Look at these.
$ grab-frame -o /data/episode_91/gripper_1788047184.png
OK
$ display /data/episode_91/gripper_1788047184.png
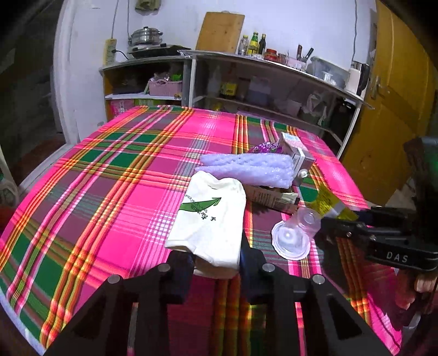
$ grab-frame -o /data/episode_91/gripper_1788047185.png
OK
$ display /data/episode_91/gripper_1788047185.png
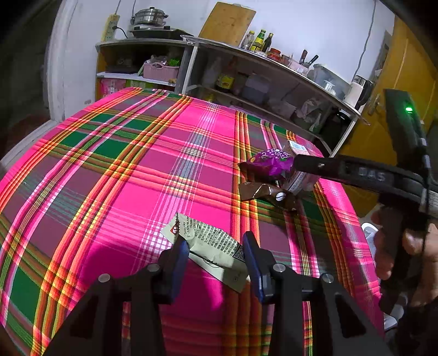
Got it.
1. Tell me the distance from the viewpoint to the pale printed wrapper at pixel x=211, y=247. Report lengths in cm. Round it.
12cm
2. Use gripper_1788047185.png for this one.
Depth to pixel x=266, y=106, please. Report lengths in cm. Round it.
106cm
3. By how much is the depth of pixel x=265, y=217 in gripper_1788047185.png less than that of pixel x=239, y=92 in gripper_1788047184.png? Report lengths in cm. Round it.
91cm
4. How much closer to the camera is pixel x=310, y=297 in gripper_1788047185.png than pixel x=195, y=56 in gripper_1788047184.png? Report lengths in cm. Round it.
65cm
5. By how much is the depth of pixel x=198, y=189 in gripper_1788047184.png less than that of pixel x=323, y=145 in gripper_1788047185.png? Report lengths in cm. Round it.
92cm
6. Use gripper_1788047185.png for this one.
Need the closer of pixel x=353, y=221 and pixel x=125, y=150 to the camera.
pixel x=125, y=150
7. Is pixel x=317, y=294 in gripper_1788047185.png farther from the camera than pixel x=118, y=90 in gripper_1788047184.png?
nope
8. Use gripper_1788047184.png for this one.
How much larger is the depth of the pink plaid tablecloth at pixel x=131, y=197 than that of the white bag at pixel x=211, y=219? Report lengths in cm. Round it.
7cm
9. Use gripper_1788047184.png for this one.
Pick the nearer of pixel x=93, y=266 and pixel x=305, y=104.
pixel x=93, y=266
